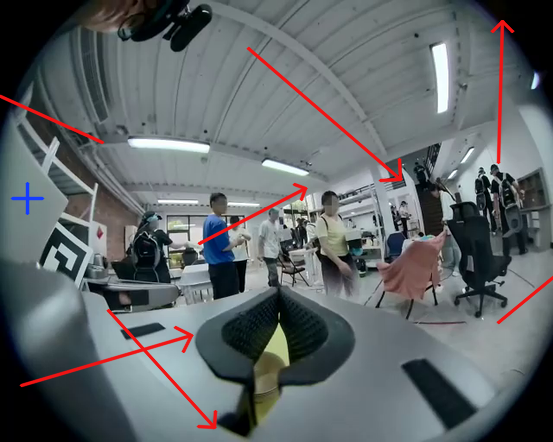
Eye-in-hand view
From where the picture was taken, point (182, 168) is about 8.5ft away.
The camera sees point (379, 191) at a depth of 9.4ft.
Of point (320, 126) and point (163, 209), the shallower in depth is point (320, 126).
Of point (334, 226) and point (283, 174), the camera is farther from point (283, 174).
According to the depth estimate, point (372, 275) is 7.9ft from the camera.
